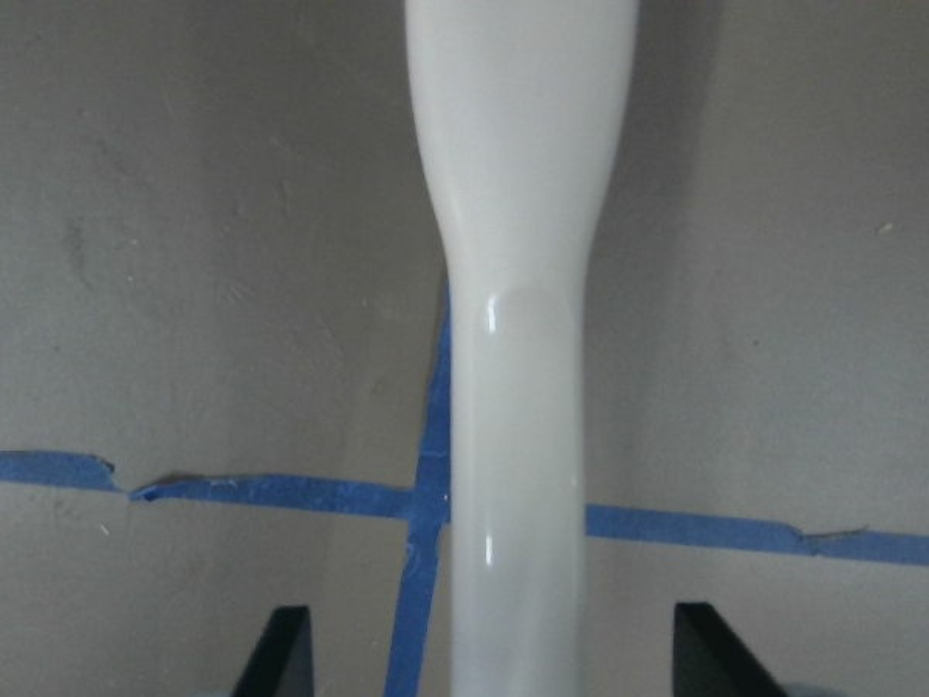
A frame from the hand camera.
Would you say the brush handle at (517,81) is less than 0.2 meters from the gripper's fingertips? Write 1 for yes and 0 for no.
1
